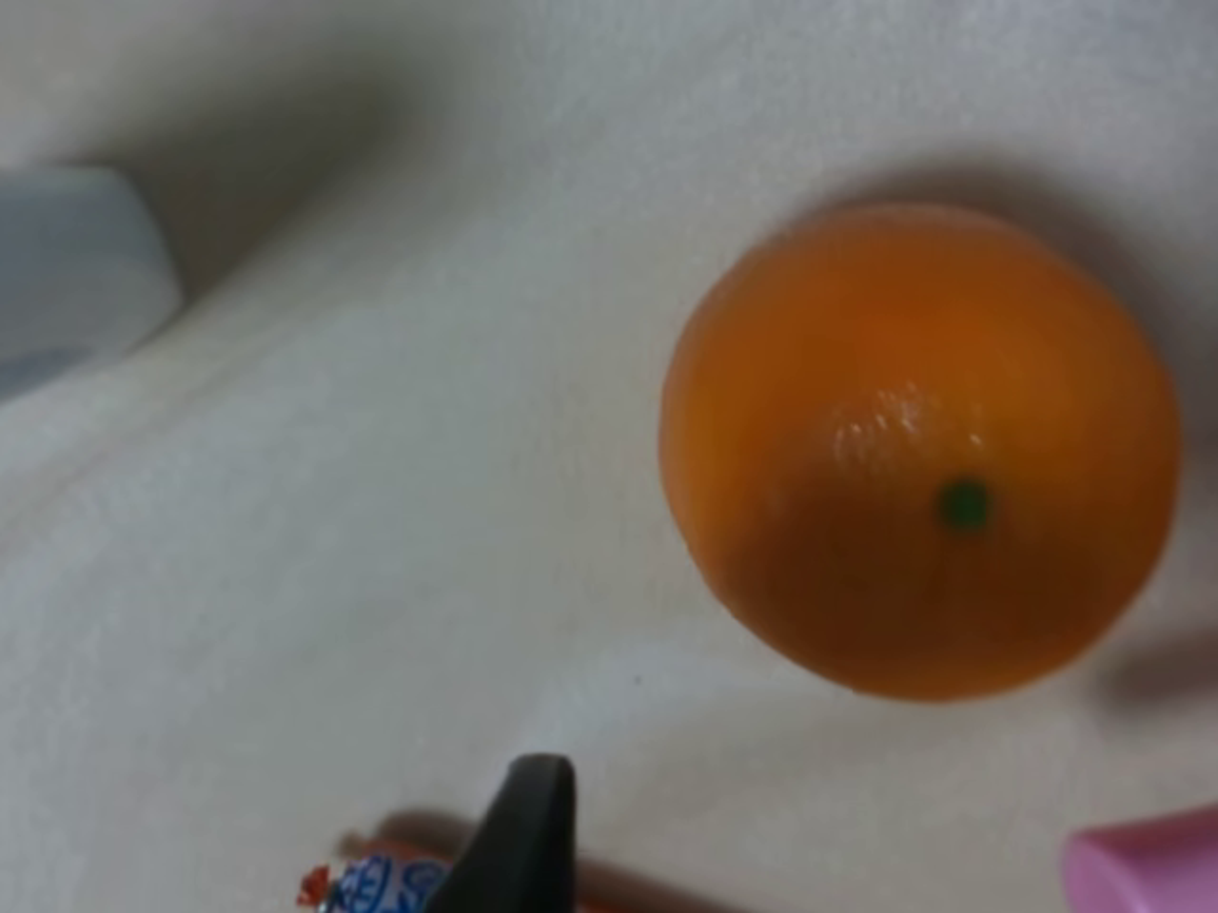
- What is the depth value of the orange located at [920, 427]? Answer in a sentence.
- The z-distance from the camera to the orange located at [920, 427] is 17.5 cm.
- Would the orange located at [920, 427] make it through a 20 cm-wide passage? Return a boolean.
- true
